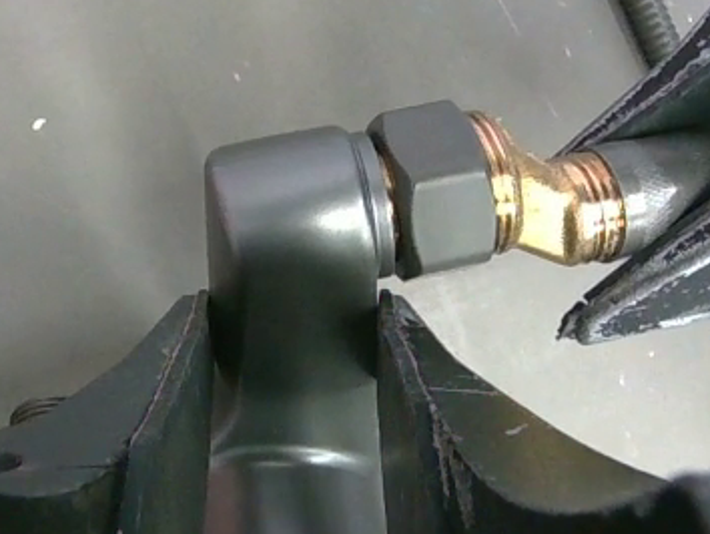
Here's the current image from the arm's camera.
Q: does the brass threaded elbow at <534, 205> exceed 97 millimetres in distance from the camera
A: Yes.
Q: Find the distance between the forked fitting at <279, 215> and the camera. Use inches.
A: 5 inches.
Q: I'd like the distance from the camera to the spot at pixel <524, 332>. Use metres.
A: 0.29 metres.
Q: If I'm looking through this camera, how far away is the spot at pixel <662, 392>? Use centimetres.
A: 32 centimetres.
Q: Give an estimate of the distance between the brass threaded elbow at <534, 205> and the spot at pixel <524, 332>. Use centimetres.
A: 17 centimetres.
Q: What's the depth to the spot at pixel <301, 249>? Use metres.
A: 0.12 metres.
